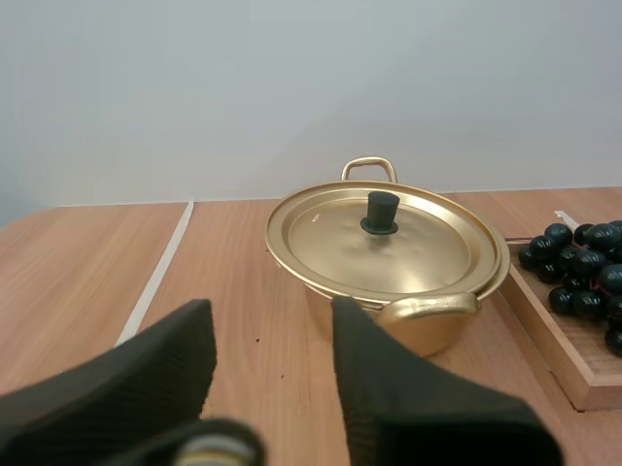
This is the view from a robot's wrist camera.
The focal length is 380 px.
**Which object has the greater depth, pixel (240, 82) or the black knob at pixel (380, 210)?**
Pixel (240, 82).

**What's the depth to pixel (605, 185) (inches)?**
19.8in.

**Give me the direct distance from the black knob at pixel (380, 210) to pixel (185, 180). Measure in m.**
0.303m.

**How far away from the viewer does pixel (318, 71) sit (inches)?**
16.3in.

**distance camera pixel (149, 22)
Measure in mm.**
381mm.

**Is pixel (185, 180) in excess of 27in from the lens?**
No.

